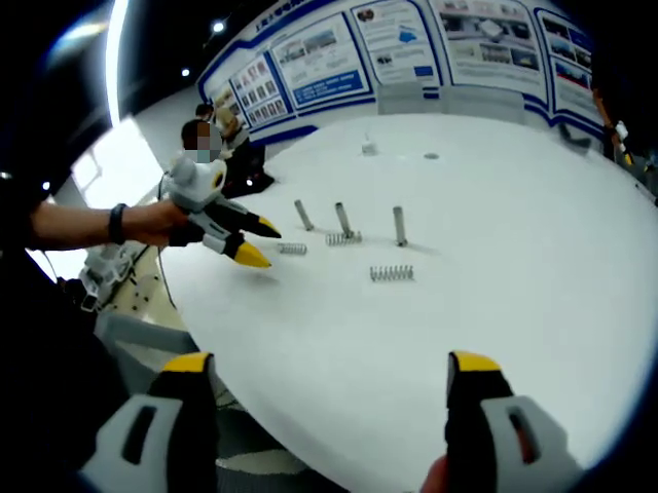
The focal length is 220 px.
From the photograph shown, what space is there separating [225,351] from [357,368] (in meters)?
0.174

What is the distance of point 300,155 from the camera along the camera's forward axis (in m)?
0.739

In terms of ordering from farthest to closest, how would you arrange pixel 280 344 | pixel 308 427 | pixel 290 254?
pixel 290 254, pixel 280 344, pixel 308 427

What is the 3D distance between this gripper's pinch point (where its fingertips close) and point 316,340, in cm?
10.4

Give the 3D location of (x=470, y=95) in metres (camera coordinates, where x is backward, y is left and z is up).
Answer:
(-0.612, -0.615, 0.714)

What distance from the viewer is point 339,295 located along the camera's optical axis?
0.257 meters

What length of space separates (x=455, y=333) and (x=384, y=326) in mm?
76

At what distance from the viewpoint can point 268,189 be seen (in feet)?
1.910

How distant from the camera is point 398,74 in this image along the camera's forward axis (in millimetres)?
1459

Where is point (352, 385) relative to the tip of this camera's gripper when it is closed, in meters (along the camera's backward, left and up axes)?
(-0.051, -0.014, -0.062)

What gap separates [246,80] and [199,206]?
11.521 feet

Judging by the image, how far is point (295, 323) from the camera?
9.71 inches

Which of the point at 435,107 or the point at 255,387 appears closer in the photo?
the point at 255,387

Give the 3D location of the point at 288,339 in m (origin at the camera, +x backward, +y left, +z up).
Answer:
(-0.232, 0.051, -0.098)

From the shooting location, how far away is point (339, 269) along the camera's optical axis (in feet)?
0.939

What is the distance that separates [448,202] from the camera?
1.030 feet

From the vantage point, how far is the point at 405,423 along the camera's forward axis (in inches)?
5.30

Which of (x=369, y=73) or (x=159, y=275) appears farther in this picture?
(x=159, y=275)

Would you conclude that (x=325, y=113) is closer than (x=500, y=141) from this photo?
No

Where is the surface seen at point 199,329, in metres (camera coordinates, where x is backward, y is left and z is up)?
(-0.282, 0.211, -0.119)

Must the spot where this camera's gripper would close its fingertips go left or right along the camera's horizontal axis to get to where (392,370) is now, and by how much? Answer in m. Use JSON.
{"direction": "right", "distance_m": 0.052}

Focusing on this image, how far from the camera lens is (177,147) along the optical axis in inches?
118.49

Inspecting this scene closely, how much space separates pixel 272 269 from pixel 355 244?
132 mm

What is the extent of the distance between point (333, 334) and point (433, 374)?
0.369ft

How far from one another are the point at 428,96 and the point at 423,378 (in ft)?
7.353

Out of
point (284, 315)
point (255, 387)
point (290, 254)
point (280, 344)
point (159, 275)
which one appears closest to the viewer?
point (255, 387)

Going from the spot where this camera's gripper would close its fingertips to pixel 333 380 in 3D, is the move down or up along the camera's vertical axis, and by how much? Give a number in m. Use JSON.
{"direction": "down", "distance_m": 0.061}
